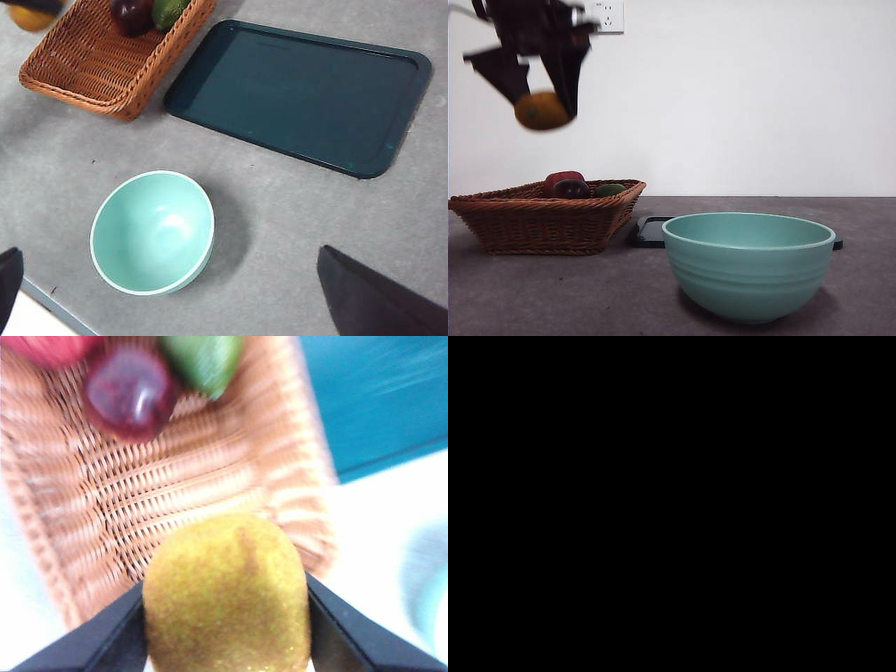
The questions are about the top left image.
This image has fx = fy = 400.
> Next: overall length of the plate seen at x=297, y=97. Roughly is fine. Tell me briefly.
Roughly 11 inches.
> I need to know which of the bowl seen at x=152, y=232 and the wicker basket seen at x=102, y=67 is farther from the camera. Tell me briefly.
The wicker basket.
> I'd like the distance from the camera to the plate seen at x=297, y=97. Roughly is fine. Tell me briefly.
Roughly 18 inches.
